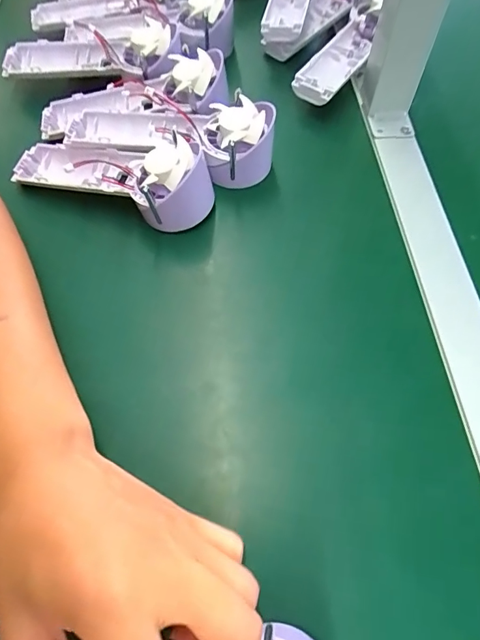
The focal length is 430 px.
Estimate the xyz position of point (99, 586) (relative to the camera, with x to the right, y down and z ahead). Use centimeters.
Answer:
(-5.5, 10.5, 16.7)

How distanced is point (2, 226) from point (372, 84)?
357 mm

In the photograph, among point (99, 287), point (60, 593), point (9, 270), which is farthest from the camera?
point (99, 287)

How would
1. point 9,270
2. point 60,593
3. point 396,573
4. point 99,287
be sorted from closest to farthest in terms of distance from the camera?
point 60,593, point 9,270, point 99,287, point 396,573

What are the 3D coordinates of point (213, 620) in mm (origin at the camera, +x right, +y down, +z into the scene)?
(-11, 120, 171)

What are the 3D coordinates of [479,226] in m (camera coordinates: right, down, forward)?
(0.660, -0.259, 1.177)

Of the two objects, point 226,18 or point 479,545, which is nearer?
point 479,545

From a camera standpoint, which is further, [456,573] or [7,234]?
[456,573]

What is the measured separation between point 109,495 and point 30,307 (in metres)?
0.132

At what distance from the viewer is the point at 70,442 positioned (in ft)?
0.729

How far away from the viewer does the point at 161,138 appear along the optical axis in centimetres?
33.7

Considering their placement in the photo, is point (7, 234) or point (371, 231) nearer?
point (7, 234)

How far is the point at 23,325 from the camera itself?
10.09 inches

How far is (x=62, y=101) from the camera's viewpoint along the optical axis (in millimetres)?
401

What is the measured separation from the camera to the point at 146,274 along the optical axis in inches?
14.16

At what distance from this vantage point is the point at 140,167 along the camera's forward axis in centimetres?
33.5

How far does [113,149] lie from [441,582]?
19.15 inches

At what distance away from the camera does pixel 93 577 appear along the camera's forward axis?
168mm

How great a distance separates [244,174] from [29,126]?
58.4 cm

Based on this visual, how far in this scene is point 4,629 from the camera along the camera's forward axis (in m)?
0.179

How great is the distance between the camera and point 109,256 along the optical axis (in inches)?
14.07

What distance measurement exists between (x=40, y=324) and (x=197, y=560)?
170 mm

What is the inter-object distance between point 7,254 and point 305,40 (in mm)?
365
